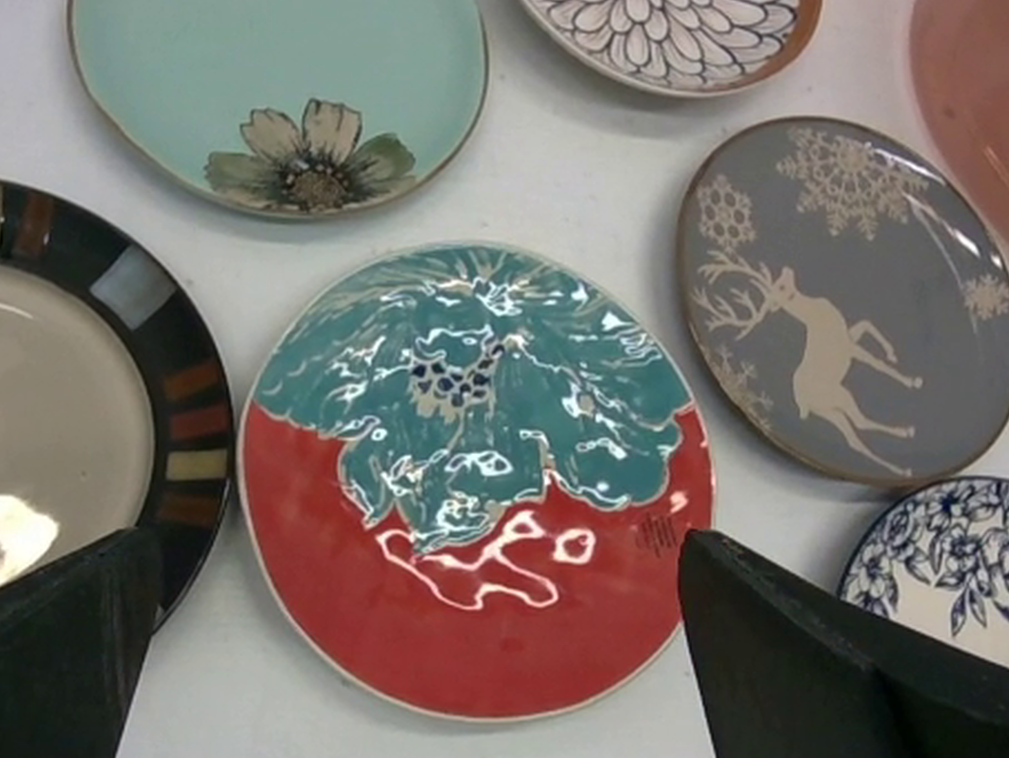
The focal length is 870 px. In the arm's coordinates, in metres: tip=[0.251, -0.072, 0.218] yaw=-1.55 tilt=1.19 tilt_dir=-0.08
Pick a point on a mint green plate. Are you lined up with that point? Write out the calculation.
Mint green plate: pixel (290, 56)
Spot straight below the gripper: (308, 642)
Offset right in the image ≈ -0.021 m
Offset up in the image ≈ 0.280 m
Image right, in the arm's axes = (cos(yaw), sin(yaw)) = (cos(-1.55), sin(-1.55)) = (0.021, -1.000)
Image up, in the arm's axes = (-sin(yaw), cos(yaw)) = (1.000, 0.021)
Move = offset right * image right + offset up * image up = -0.021 * (0.021, -1.000) + 0.280 * (1.000, 0.021) = (0.280, 0.027) m
Target = tip + move = (0.251, -0.072) + (0.280, 0.027) = (0.531, -0.045) m
Distance to move = sqrt(0.280^2 + 0.027^2) = 0.281 m
Lined up (within 0.02 m)? 0.281 >= 0.02, so no
